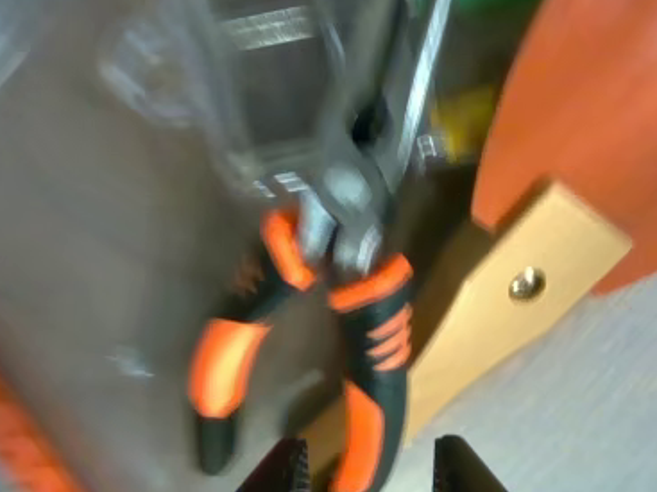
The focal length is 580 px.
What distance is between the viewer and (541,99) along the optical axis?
0.123 m

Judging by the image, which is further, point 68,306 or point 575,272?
point 68,306

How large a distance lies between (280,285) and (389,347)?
3.5cm

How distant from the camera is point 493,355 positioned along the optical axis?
15.8 centimetres

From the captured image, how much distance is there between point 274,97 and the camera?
0.159 m

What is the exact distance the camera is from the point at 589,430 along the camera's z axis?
0.201 metres

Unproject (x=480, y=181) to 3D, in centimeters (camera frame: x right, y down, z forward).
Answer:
(3.6, -1.5, 13.3)

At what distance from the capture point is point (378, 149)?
12.2 centimetres

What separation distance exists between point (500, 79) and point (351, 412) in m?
0.097

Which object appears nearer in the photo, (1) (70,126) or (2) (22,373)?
(1) (70,126)

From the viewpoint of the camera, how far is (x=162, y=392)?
7.51 inches

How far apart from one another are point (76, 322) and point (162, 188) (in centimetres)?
5.1

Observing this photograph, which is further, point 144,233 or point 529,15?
point 144,233

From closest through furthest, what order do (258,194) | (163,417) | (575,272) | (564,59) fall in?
(564,59), (575,272), (258,194), (163,417)

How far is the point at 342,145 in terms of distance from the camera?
0.407ft

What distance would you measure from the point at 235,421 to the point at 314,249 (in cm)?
7.1

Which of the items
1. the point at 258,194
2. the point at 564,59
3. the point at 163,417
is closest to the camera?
the point at 564,59

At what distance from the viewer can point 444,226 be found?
0.558ft

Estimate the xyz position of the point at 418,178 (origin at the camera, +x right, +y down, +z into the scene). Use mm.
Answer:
(26, -19, 165)

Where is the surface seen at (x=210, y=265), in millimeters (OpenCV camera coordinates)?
(-35, 6, 176)

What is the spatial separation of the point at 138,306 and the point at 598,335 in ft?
0.486

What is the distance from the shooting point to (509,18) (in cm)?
15.0

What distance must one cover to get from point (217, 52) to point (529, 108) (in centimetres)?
8.1
